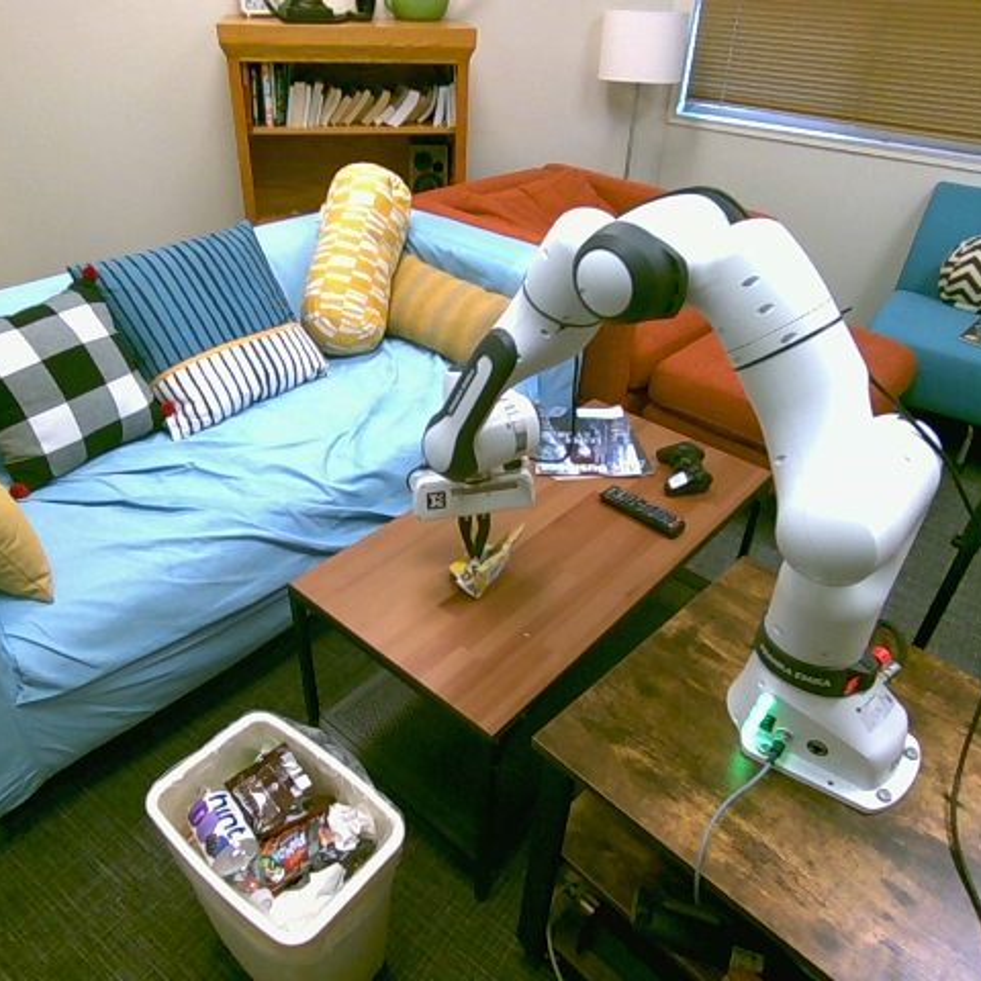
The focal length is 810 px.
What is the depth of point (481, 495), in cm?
130.8
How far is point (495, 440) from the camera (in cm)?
112.5
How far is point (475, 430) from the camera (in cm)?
107.0
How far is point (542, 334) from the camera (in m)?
0.981
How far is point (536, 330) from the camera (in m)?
0.982
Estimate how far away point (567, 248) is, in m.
0.918
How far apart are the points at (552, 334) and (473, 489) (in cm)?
38.5
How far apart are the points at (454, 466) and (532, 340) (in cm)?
21.7
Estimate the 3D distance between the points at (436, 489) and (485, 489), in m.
0.080
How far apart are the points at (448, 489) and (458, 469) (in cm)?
18.8
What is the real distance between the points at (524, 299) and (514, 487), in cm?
39.7
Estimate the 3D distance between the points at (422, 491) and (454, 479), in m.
0.166
